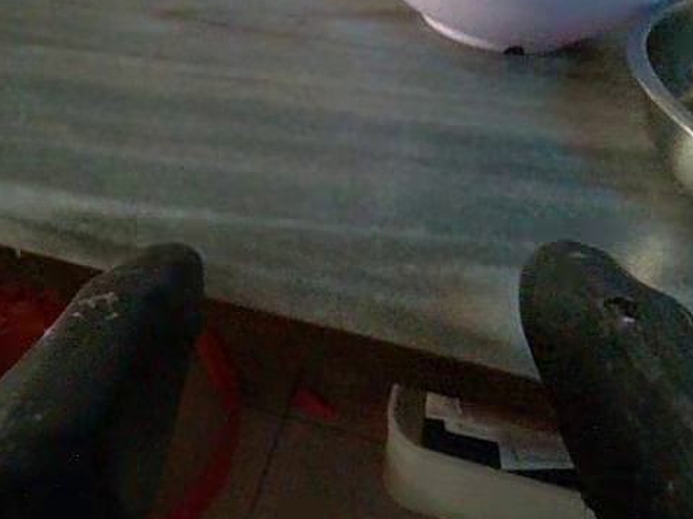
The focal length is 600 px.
Prompt: Estimate the true distance between point 83,321 and point 85,67. In centimetres, please. Number only.
Response: 17.7

Prompt: Is it the case that point 267,181 lies farther from the camera than point 674,322?
Response: yes

Prompt: Camera-to-point 85,67 range, in centimetres? Number only.
Response: 21.4

Prompt: Determine the distance from point 458,260 to point 670,462. In centimetres, please. Number only.
Response: 9.7

